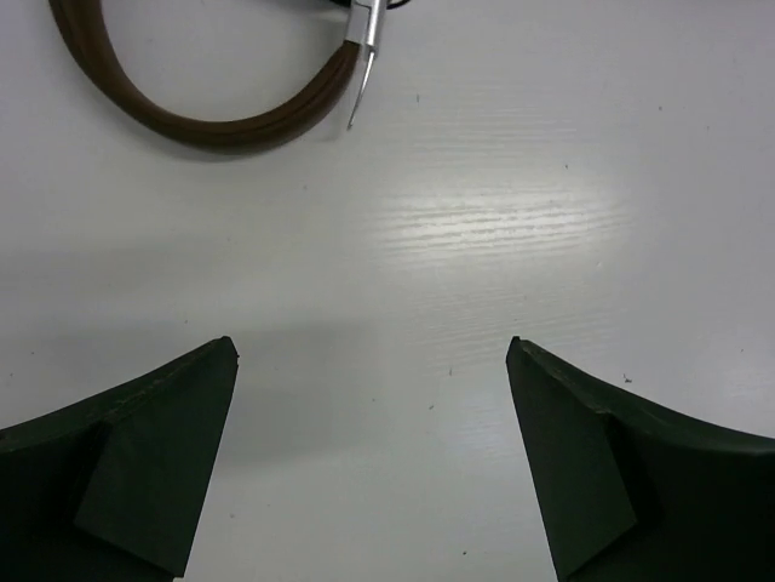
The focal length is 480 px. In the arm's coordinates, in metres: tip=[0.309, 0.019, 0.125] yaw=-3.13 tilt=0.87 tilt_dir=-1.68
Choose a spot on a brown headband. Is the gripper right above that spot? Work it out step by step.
Brown headband: pixel (79, 18)
Going straight down, the gripper lands at: (349, 322)
Offset right in the picture ~ -0.126 m
Offset up in the picture ~ 0.146 m
Picture right, in the arm's axes = (cos(yaw), sin(yaw)) = (cos(-3.13), sin(-3.13)) = (-1.000, -0.012)
Picture up, in the arm's axes = (-sin(yaw), cos(yaw)) = (0.012, -1.000)
Move = offset right * picture right + offset up * picture up = -0.126 * (-1.000, -0.012) + 0.146 * (0.012, -1.000) = (0.128, -0.144) m
New position = tip + move = (0.309, 0.019) + (0.128, -0.144) = (0.437, -0.125) m
Distance to move = sqrt(0.128**2 + (-0.144)**2) = 0.193 m
Lined up (within 0.02 m)? 0.193 >= 0.02, so no
